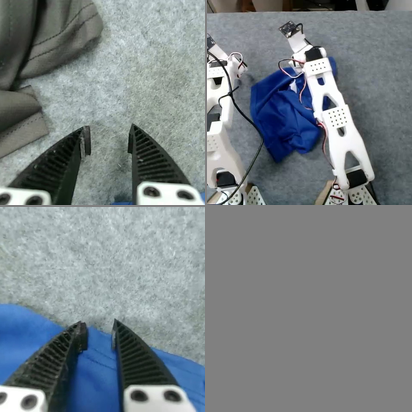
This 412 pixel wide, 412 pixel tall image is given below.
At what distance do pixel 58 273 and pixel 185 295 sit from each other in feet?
0.294

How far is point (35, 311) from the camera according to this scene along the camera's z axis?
127mm

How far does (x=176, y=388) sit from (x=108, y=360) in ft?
0.181

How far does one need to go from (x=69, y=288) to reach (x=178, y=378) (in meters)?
0.093

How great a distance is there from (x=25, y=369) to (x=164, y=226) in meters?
0.124

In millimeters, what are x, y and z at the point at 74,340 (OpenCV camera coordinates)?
(-17, 18, 115)

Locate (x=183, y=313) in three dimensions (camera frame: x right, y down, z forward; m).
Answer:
(0.057, 0.003, 0.141)

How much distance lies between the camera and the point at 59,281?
0.128 m

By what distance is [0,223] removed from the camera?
0.399 feet

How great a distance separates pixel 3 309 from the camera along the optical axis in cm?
11.5

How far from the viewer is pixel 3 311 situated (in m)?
0.115

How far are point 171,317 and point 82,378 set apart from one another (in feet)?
0.241

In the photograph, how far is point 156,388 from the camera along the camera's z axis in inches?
3.12

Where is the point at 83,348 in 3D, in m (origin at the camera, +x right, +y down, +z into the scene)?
(-0.012, 0.026, 0.126)

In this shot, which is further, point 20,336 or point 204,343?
point 204,343

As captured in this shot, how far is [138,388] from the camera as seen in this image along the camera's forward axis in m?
0.079

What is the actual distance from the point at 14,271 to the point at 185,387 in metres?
0.134

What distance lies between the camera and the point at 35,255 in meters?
0.125

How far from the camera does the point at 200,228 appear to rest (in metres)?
0.138

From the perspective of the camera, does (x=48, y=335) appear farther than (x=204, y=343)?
No
